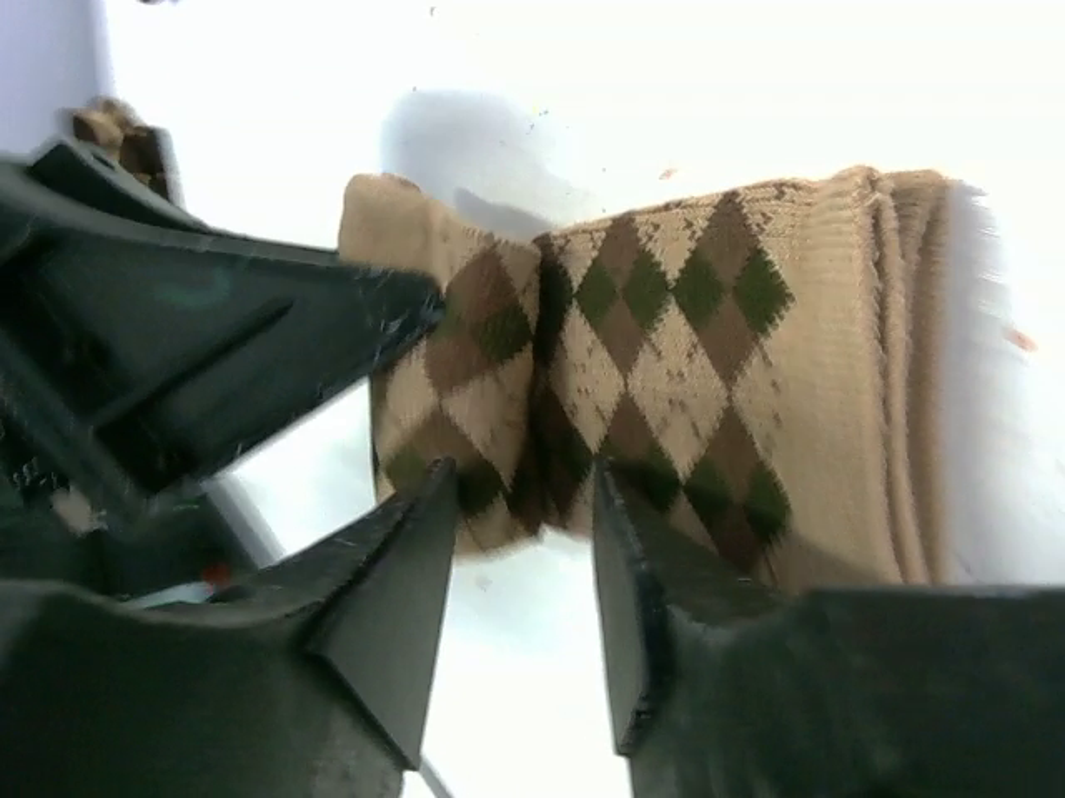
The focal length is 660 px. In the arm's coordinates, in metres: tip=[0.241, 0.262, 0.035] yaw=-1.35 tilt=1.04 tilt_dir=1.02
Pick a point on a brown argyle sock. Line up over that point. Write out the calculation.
Brown argyle sock: at (453, 399)
Spot straight below the gripper: (581, 460)
Offset right in the picture ≈ -0.018 m
Offset up in the picture ≈ 0.016 m
Picture right, in the arm's axes = (cos(yaw), sin(yaw)) = (cos(-1.35), sin(-1.35)) = (0.219, -0.976)
Picture up, in the arm's axes = (-sin(yaw), cos(yaw)) = (0.976, 0.219)
Move = offset right · picture right + offset up · picture up = -0.018 · (0.219, -0.976) + 0.016 · (0.976, 0.219) = (0.012, 0.021) m
New position = tip + move = (0.241, 0.262) + (0.012, 0.021) = (0.253, 0.283) m
Length of the move = √(0.012² + 0.021²) = 0.024 m
Lined up before the move (within 0.02 m)? 0.024 ≥ 0.02, so no
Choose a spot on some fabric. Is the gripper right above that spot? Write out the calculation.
Fabric: at (738, 341)
Spot straight below the gripper: (581, 460)
Offset right in the picture ≈ 0.043 m
Offset up in the picture ≈ 0.035 m
Picture right, in the arm's axes = (cos(yaw), sin(yaw)) = (cos(-1.35), sin(-1.35)) = (0.219, -0.976)
Picture up, in the arm's axes = (-sin(yaw), cos(yaw)) = (0.976, 0.219)
Move = offset right · picture right + offset up · picture up = 0.043 · (0.219, -0.976) + 0.035 · (0.976, 0.219) = (0.044, -0.034) m
New position = tip + move = (0.241, 0.262) + (0.044, -0.034) = (0.285, 0.228) m
Length of the move = √(0.044² + (-0.034)²) = 0.056 m
Lined up (within 0.02 m)? 0.056 ≥ 0.02, so no
